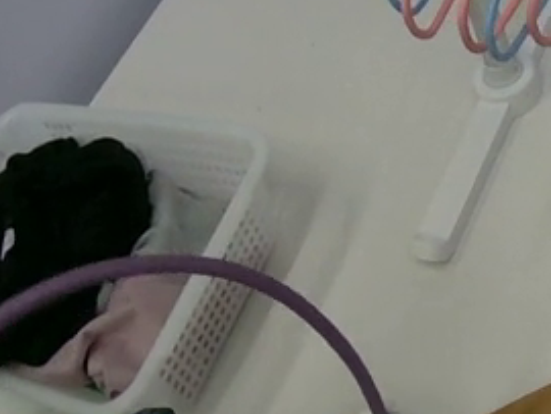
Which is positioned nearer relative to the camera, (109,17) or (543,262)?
(543,262)

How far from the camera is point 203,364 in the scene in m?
0.66

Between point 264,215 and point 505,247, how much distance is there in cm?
20.4

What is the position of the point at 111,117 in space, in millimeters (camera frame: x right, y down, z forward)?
(-144, -78, 772)

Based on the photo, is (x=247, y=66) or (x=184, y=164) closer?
(x=184, y=164)

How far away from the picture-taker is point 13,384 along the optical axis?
2.100 feet

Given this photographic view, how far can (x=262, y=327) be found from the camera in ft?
2.25

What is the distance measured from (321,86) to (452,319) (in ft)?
1.04

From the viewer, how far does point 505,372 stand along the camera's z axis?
554 millimetres

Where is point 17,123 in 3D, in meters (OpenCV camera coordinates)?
(-0.249, -0.078, 0.857)

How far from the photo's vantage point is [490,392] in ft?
1.81

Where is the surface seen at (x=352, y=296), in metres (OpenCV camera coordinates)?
(0.064, 0.075, 0.661)

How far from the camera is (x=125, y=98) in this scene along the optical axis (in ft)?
3.20

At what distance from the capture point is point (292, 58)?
87.5 centimetres

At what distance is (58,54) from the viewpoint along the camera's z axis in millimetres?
1019

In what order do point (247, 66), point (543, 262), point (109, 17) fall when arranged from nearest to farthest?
point (543, 262)
point (247, 66)
point (109, 17)

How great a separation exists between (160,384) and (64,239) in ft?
0.47

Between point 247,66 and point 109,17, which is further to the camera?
point 109,17

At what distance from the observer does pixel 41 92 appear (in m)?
1.01

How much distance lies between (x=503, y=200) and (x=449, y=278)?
8.0 centimetres

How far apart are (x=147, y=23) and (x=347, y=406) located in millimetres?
612

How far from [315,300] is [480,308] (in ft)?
0.48

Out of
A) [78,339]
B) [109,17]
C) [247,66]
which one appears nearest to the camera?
[78,339]
